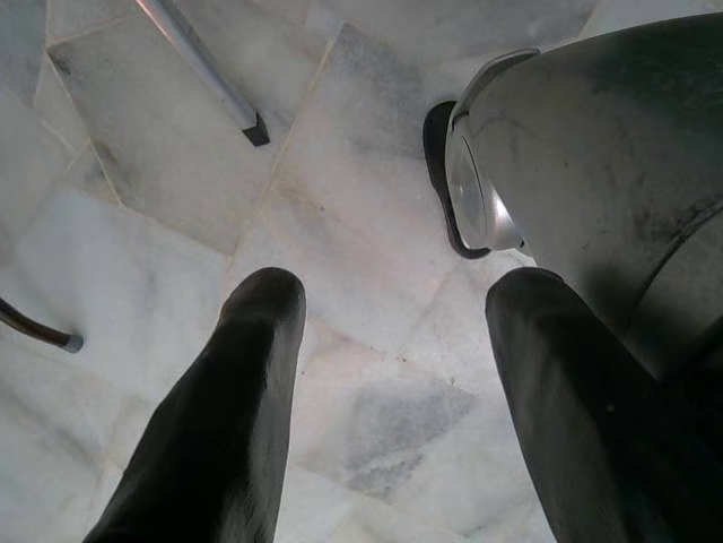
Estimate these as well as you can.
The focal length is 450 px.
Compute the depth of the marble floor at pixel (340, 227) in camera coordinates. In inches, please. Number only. 22.8
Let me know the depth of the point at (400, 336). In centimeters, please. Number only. 61.6
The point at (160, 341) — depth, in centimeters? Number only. 65.1
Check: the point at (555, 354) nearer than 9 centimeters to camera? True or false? True
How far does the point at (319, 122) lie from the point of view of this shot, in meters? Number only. 0.542
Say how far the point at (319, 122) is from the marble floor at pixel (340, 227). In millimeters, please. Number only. 130
